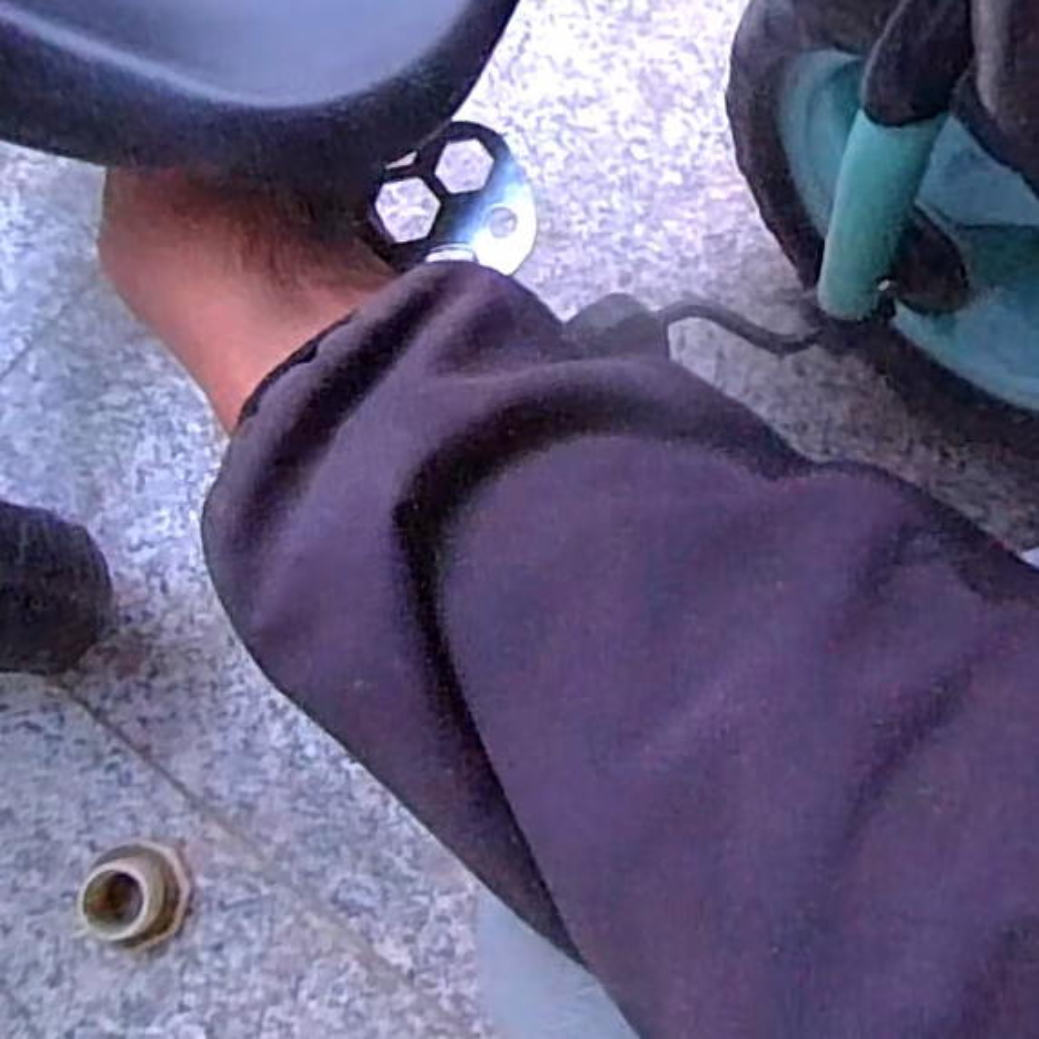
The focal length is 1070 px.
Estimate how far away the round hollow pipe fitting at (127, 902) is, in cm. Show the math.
Edge pixels: (77, 895), (190, 895)
Physical span ≈ 4.9 cm
Span in pixels = 190 - 77 = 113 px
Depth = focal length × physical span / span in pixels = 1070 × 4.9 / 113 = 46.4 cm
